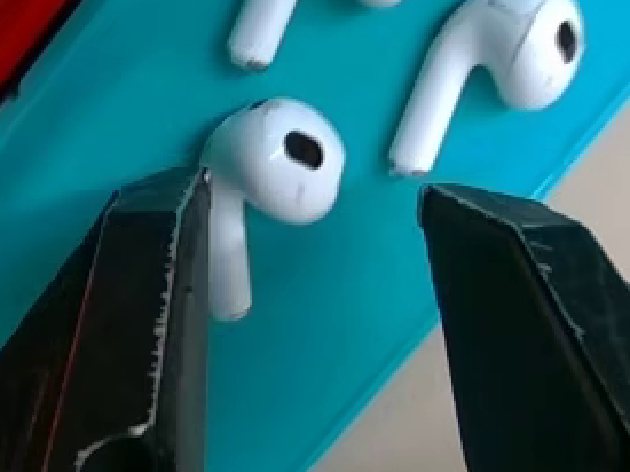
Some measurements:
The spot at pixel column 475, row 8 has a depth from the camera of 11.5 cm.
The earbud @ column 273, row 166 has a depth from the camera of 10.8 cm.
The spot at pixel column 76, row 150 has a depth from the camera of 10.9 cm.
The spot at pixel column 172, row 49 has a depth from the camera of 10.8 cm.
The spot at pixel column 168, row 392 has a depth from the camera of 6.3 cm.
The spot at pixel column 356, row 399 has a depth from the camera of 13.3 cm.
